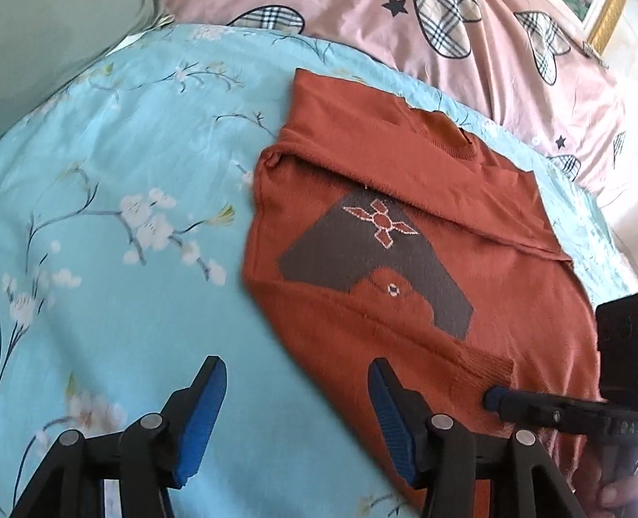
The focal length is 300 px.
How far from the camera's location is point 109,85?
25.7 cm

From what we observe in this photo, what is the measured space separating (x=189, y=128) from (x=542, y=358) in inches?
16.40

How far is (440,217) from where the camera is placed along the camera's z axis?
0.300m

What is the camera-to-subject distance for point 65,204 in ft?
0.519

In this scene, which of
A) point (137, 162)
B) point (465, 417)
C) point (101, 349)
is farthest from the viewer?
point (137, 162)

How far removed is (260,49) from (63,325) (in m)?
0.457

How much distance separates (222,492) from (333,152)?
278 mm

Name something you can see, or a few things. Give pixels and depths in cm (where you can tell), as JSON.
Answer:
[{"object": "pink quilt", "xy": [351, 10]}, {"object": "light blue floral bedspread", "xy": [98, 201], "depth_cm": 17.2}, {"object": "rust-orange knit sweater", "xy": [400, 191], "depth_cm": 28.6}]

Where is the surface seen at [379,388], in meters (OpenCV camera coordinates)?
(0.022, 0.046, 0.099)

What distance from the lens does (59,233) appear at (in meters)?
0.144

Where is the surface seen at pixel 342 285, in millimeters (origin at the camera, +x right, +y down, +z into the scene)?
(15, 18, 198)

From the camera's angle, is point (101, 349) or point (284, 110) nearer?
point (101, 349)

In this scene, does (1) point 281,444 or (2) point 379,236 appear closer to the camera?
(1) point 281,444

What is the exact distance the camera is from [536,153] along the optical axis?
0.587 meters

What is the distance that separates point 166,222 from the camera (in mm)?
183

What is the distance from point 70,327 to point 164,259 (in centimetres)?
7.2

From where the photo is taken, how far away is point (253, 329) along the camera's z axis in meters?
0.161

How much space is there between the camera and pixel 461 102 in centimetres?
53.8
